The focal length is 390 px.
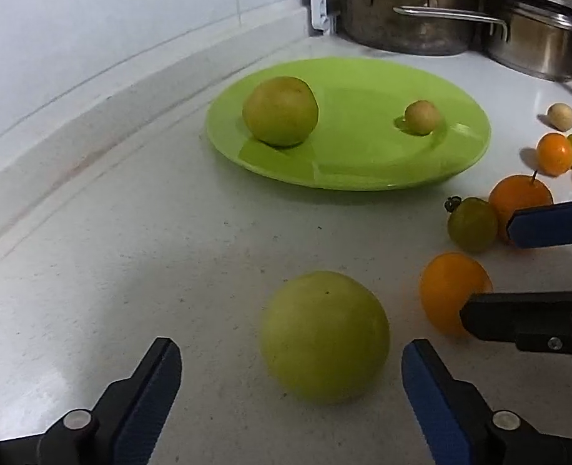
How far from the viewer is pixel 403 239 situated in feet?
0.678

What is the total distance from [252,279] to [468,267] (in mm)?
105

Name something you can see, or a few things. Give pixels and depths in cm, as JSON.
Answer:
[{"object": "white counter", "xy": [59, 295], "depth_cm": 19.4}, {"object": "large green fruit", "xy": [324, 336], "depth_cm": 12.3}]

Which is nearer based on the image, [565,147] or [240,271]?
[240,271]

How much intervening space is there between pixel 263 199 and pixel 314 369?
0.137 m

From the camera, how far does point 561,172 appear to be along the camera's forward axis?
23.3 cm

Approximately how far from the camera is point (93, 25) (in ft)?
0.856

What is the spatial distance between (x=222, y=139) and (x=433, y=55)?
336mm

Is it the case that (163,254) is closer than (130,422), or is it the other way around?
(130,422)

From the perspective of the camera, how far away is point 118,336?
17.3 cm

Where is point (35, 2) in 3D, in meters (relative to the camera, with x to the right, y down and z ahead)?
(-0.191, -0.176, 0.206)

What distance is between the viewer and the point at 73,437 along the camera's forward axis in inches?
2.42

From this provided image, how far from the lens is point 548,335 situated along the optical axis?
0.093 metres

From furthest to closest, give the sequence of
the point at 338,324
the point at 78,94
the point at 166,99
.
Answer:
1. the point at 166,99
2. the point at 78,94
3. the point at 338,324

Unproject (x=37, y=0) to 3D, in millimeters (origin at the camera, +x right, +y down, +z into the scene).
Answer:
(-190, -178, 207)

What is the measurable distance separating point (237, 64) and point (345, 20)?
0.180m

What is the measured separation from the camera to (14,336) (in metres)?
0.173

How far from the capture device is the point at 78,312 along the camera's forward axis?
0.608ft
